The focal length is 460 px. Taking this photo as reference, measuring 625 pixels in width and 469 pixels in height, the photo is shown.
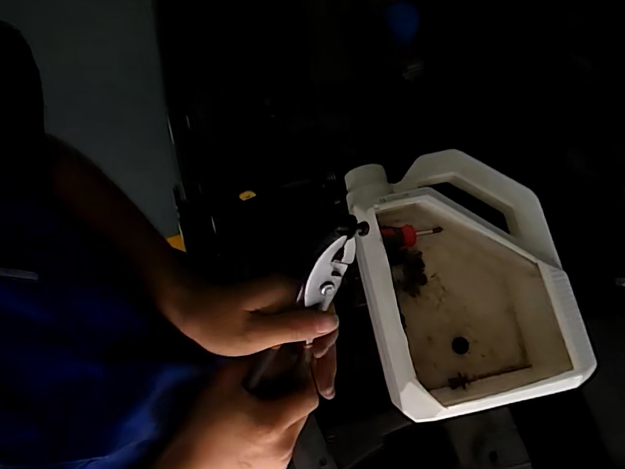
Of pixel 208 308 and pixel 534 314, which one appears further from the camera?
pixel 534 314

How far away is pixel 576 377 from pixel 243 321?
1.087 feet

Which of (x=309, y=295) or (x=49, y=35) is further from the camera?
(x=49, y=35)

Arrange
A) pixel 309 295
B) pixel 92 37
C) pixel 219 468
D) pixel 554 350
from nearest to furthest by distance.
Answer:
1. pixel 309 295
2. pixel 219 468
3. pixel 554 350
4. pixel 92 37

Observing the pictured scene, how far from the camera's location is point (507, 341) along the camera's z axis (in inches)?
21.51

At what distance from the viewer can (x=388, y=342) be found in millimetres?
452

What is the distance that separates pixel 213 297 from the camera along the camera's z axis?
35.2cm

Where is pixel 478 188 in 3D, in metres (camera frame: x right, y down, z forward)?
(0.189, -0.052, 0.522)

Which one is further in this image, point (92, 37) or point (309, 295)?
point (92, 37)

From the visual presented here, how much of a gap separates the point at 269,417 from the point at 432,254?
305mm

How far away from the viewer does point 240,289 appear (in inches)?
13.79

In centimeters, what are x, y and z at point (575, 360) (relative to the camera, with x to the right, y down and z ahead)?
(25.2, 12.1, 44.0)

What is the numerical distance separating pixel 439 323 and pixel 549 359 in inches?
4.99

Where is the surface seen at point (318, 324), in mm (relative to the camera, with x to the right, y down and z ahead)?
(5, 66, 335)

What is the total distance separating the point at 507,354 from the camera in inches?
21.34

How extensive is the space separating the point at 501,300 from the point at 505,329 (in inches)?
1.33

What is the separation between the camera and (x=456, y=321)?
0.556 metres

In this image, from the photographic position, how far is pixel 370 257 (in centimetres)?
46.4

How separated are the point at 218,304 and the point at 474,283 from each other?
1.136 ft

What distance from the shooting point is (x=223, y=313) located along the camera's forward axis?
0.342 m

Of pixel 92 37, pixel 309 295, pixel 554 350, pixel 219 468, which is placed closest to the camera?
pixel 309 295

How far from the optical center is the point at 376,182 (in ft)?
1.671

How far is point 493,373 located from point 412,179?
0.805ft
